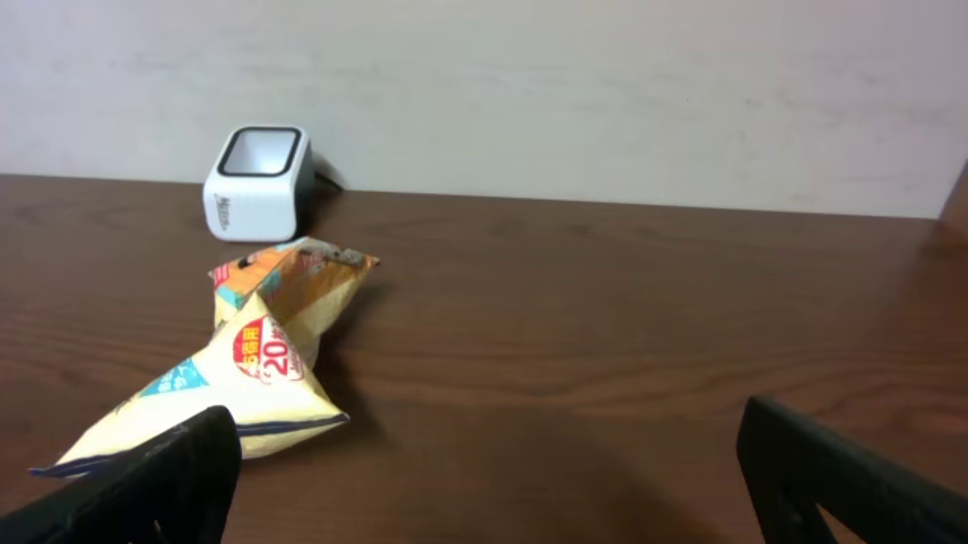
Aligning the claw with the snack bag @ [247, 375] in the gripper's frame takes 0.109 metres left and 0.069 metres down.
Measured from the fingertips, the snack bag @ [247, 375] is 0.173 metres away.
